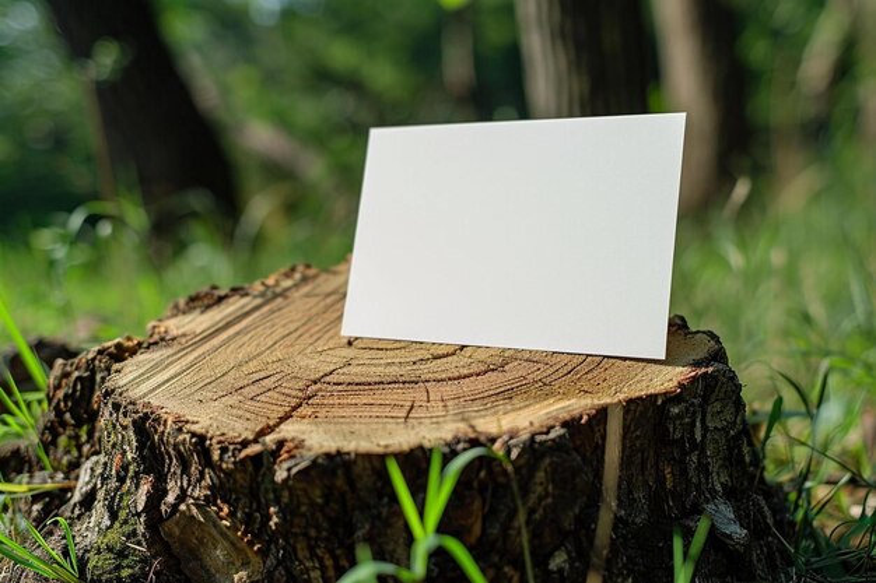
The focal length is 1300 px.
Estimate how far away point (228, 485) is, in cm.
55.4
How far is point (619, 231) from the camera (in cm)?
62.0
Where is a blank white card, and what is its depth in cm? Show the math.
Pixel: (521, 234)
Edges: (353, 250), (675, 220)
Apparent size = sqrt((675 - 353)^2 + (250 - 220)^2) = 323 px
Physical size ≈ 16.0 cm
Distance from the camera = focal length * physical size / apparent size = 1300 * 16.0 / 323 = 64.4 cm
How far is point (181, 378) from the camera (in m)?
0.62
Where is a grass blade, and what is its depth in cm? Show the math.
Pixel: (405, 498)
Edges: (388, 456), (420, 538)
Apparent size = sqrt((420 - 388)^2 + (538 - 456)^2) = 88 px
Physical size ≈ 3.3 cm
Distance from the camera = focal length * physical size / apparent size = 1300 * 3.3 / 88 = 48.8 cm
